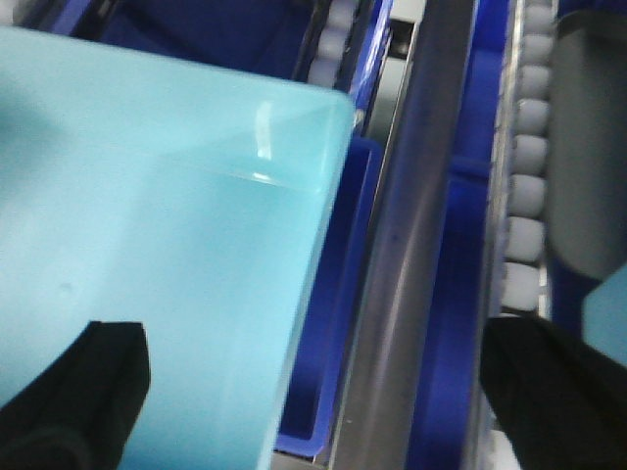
**Question:** How far into the scene is the surface at [621, 398], counting from the camera?
a: 2.7 centimetres b: 8.0 centimetres c: 4.6 centimetres
**Answer:** b

**Question:** Would you say the surface at [535, 19] or the surface at [381, 359] is farther from the camera?
a: the surface at [381, 359] b: the surface at [535, 19]
**Answer:** b

**Question:** Depth ordering question: the surface at [64, 318] in front of the surface at [554, 144] relative to the camera?
a: Yes b: No
**Answer:** a

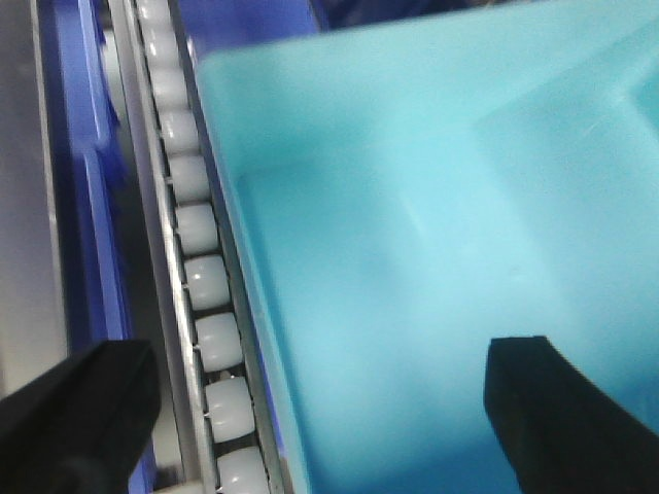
**Question:** How far into the scene is the surface at [528, 296], counting from the camera?
a: 21.8 centimetres b: 31.5 centimetres c: 15.0 centimetres
**Answer:** b

**Question:** Depth ordering question: the surface at [30, 408] in front of the surface at [416, 94] relative to the camera?
a: No b: Yes
**Answer:** b

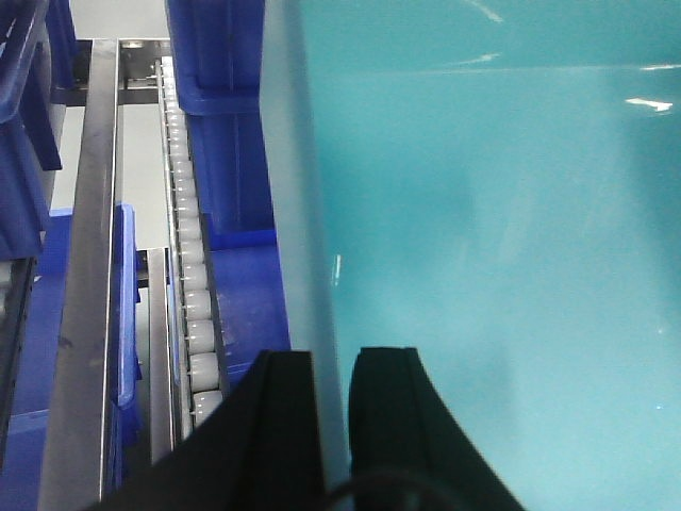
**Question:** How far into the scene is the surface at [550, 191], counting from the camera?
a: 11.2 centimetres b: 22.0 centimetres
**Answer:** b

**Question:** Depth ordering question: the surface at [604, 286] in front of the surface at [177, 38] relative to the camera?
a: Yes b: No
**Answer:** a

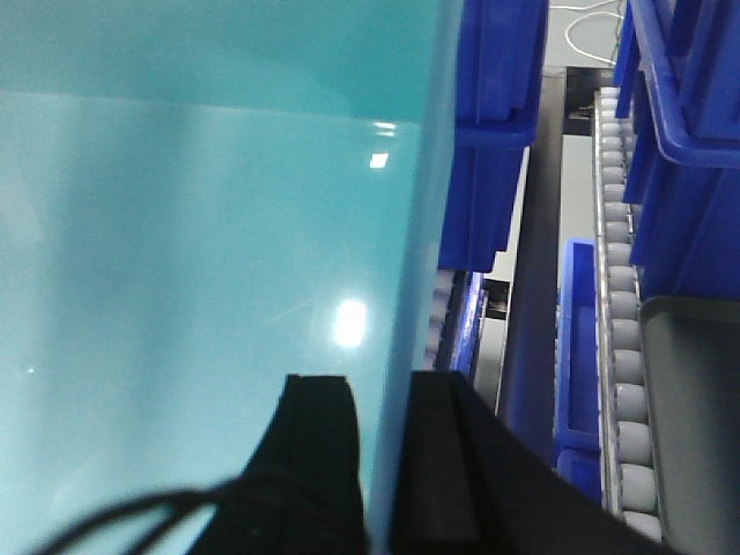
**Question:** How far into the scene is the surface at [211, 89], counting from the camera?
a: 3.9 centimetres b: 7.2 centimetres c: 24.7 centimetres d: 13.4 centimetres
**Answer:** c

**Question:** Depth ordering question: the surface at [328, 427] in front of the surface at [189, 374] relative to the camera?
a: Yes b: No
**Answer:** a

